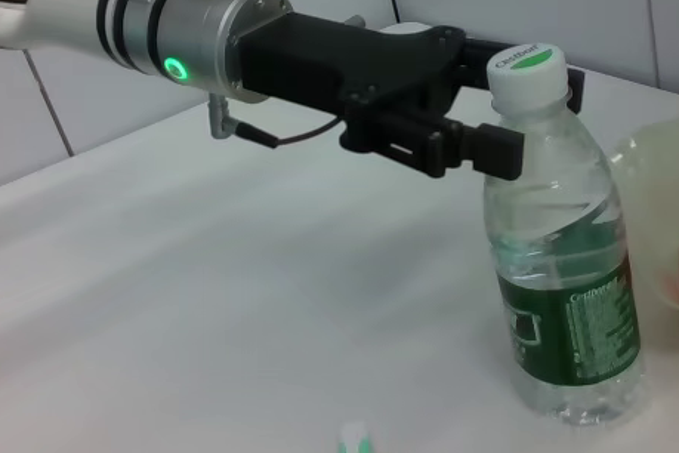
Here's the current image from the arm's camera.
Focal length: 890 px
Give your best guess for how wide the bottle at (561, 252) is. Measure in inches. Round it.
Around 2 inches.
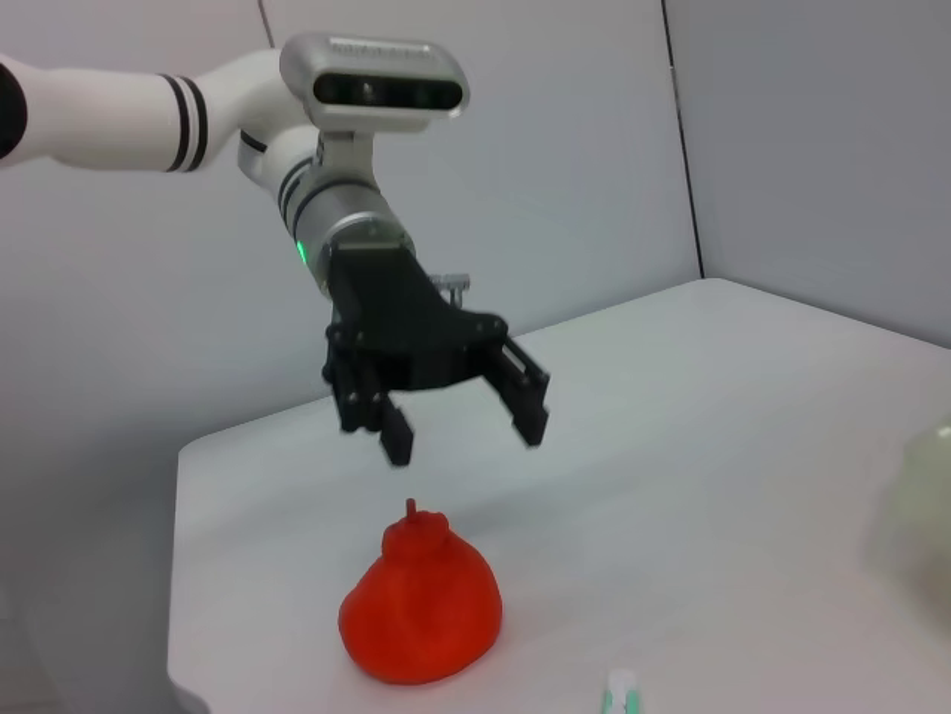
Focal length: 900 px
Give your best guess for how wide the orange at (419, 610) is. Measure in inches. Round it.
Around 3 inches.
